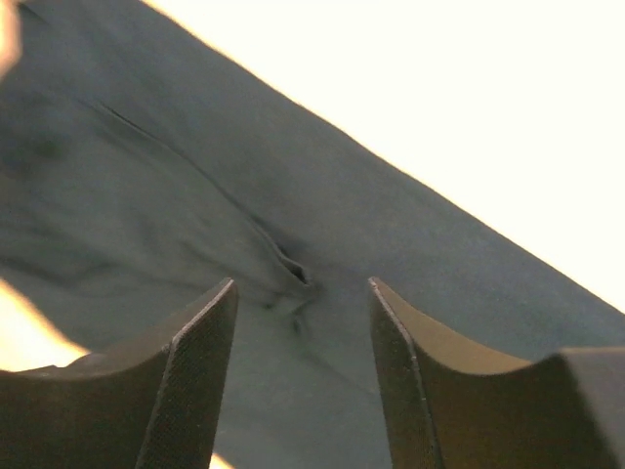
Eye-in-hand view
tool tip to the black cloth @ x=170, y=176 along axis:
11.9 centimetres.
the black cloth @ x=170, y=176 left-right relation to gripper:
Left.
